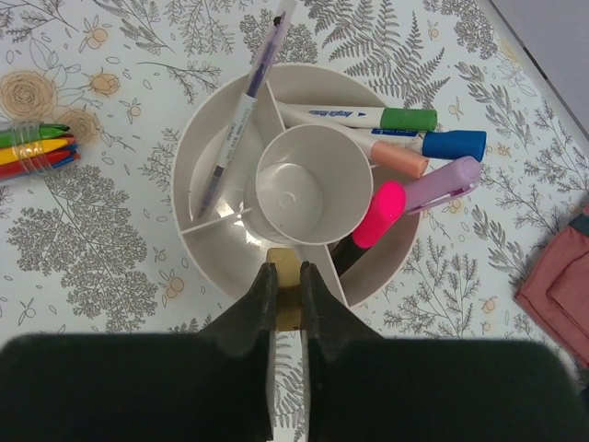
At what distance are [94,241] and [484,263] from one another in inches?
13.23

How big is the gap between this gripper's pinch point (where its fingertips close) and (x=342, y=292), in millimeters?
64

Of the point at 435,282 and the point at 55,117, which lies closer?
the point at 55,117

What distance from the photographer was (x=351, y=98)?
226mm

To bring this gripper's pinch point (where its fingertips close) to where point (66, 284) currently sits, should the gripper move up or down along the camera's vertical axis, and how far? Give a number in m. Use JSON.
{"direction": "down", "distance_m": 0.026}

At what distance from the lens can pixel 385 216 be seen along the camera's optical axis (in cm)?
18.1

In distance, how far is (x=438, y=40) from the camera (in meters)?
0.33

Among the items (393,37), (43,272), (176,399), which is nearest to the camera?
(176,399)

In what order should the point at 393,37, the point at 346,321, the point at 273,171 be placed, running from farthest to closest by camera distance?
the point at 393,37 > the point at 273,171 > the point at 346,321

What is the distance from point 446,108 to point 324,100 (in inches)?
6.32

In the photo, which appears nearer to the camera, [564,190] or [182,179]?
[182,179]

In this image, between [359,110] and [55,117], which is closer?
[359,110]

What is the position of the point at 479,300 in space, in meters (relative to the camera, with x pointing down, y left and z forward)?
(0.070, -0.172, 0.333)

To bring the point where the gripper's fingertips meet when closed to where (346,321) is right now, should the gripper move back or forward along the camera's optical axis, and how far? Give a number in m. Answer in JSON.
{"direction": "back", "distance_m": 0.064}

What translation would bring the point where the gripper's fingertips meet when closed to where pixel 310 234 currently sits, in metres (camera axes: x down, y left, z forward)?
(-0.014, -0.010, 0.047)

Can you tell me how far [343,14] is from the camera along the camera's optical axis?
316 mm

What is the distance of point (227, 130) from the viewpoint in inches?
8.38

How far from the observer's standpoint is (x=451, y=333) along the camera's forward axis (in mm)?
327

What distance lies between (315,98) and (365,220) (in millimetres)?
92

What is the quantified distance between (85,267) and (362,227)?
211mm

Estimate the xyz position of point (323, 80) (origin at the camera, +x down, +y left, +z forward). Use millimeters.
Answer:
(-88, -17, 219)

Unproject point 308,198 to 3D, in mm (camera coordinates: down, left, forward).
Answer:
(-15, -8, 206)

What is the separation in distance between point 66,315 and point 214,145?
17.3 centimetres

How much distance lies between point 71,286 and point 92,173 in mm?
87

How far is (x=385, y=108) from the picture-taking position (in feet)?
0.71

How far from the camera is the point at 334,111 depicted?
0.751 feet

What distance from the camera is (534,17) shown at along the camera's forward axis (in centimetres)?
35.0
